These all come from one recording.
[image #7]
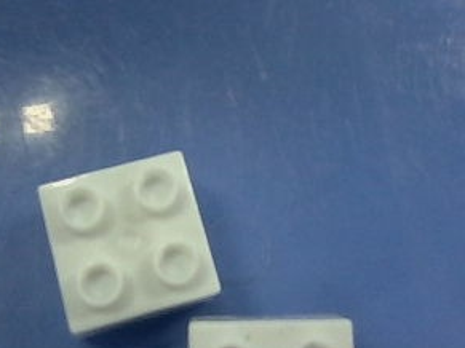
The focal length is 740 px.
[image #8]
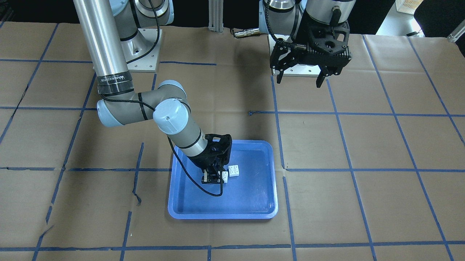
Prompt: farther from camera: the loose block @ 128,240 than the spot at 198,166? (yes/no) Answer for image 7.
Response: No.

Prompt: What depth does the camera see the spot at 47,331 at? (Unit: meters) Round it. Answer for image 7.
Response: Around 0.17m.

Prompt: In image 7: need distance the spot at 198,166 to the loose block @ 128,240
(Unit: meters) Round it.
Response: Around 0.03m, point to point.

